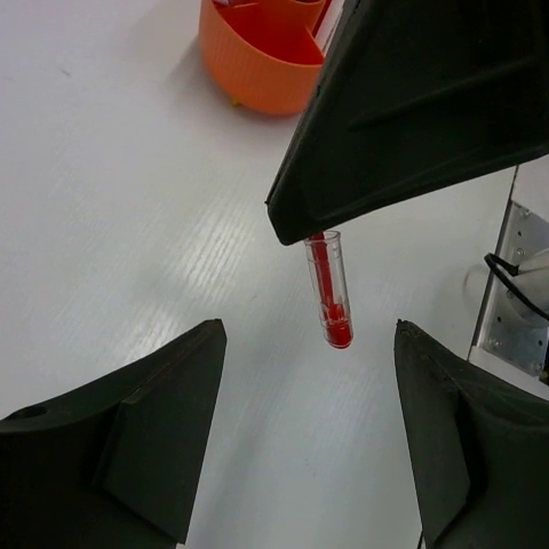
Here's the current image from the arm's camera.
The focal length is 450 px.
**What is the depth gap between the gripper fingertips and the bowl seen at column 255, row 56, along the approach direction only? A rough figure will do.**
31 centimeters.

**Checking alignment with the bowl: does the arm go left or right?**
Left.

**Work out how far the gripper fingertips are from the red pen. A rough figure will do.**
2 centimeters.

